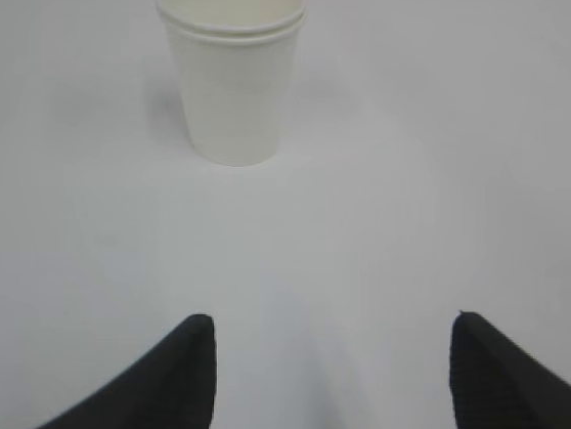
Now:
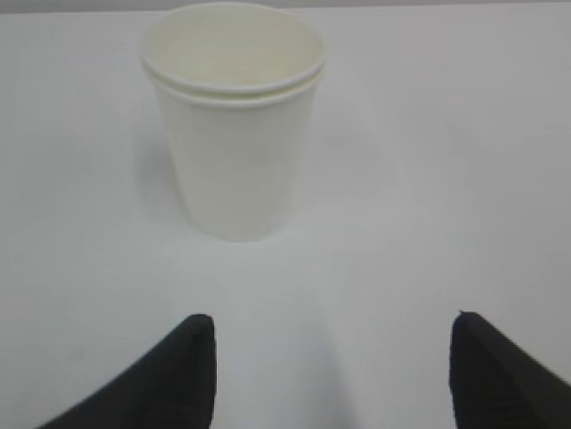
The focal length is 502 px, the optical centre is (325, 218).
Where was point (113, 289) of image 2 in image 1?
[131, 198]
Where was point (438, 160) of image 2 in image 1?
[407, 105]
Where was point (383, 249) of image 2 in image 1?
[355, 174]
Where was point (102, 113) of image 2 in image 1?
[113, 58]
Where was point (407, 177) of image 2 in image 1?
[379, 119]
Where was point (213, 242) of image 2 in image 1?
[212, 165]
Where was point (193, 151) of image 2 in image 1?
[198, 82]
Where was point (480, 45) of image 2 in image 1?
[454, 7]
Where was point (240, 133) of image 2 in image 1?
[237, 67]
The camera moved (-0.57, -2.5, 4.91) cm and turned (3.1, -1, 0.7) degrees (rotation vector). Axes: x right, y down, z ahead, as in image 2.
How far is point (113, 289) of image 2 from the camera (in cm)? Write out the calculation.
Same point in image 1: (131, 198)
Lens distortion: small
With the camera's turn undone = (131, 198) rotated by (-3.1, 1, -0.7) degrees = (141, 228)
Parallax in y = 228 − 289 = -61 px
Pixels from centre = 228 − 218 = 10 px
Depth = (focal length × move down − pixels from centre × move ahead) ÷ parallax = (502 × (-2.5) − 10 × 4.91) ÷ (-61) = (-1255 − 49.1) ÷ (-61) = -1304.1 ÷ (-61) = 21.4 cm
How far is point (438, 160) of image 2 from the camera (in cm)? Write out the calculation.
Same point in image 1: (407, 105)
Lens distortion: small
With the camera's turn undone = (407, 105) rotated by (-3.1, 1, -0.7) degrees = (414, 132)
Parallax in y = 132 − 160 = -28 px
Pixels from centre = 132 − 218 = -86 px
Depth = (focal length × move down − pixels from centre × move ahead) ÷ parallax = (502 × (-2.5) − (-86) × 4.91) ÷ (-28) = (-1255 − (-422.26)) ÷ (-28) = -832.74 ÷ (-28) = 29.7 cm
